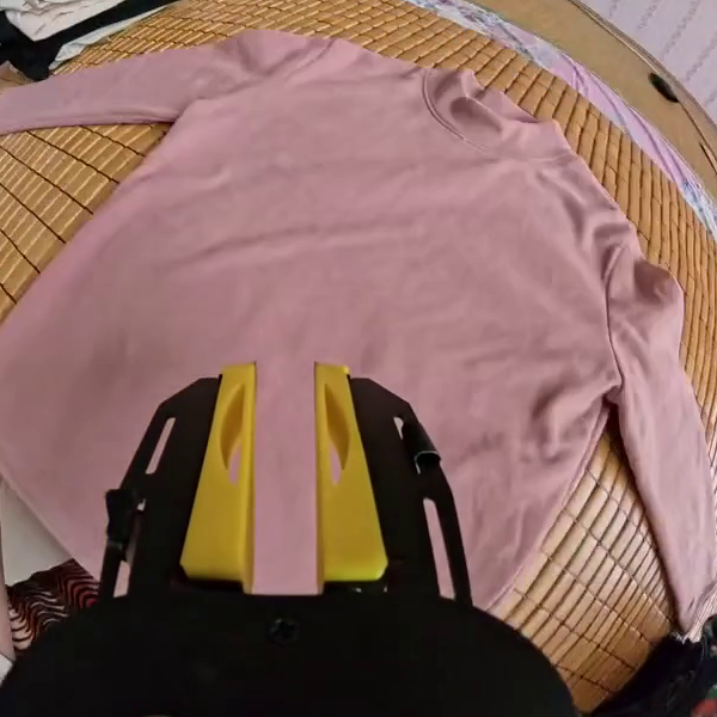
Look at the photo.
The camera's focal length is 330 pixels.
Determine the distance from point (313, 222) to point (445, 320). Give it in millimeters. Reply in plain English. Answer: The direct distance between point (313, 222) and point (445, 320) works out to 131 mm.
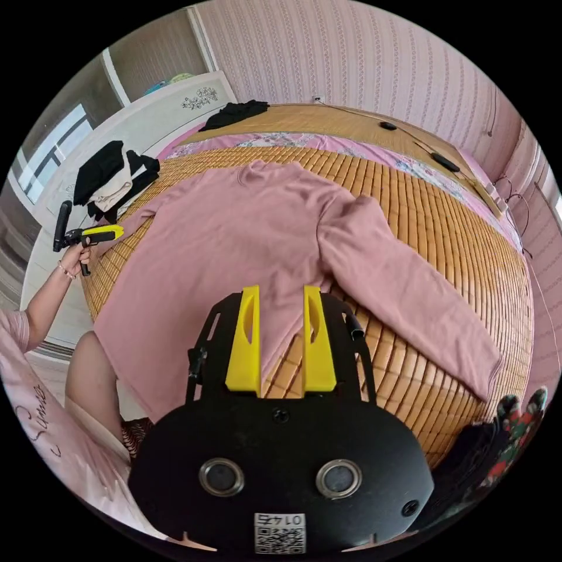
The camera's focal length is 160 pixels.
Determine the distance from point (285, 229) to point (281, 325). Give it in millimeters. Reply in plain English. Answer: The direct distance between point (285, 229) and point (281, 325) works out to 176 mm.
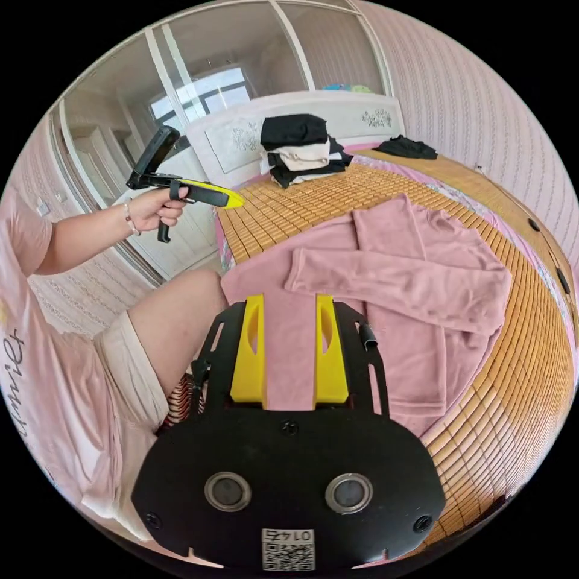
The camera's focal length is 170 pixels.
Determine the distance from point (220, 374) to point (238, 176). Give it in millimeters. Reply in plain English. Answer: The direct distance between point (220, 374) and point (238, 176) works out to 1228 mm.
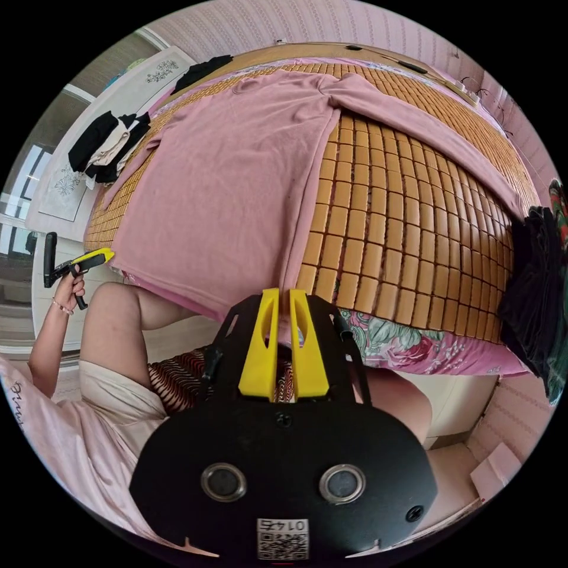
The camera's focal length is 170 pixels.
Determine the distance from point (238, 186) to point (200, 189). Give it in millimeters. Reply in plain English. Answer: The direct distance between point (238, 186) and point (200, 189) works out to 76 mm.
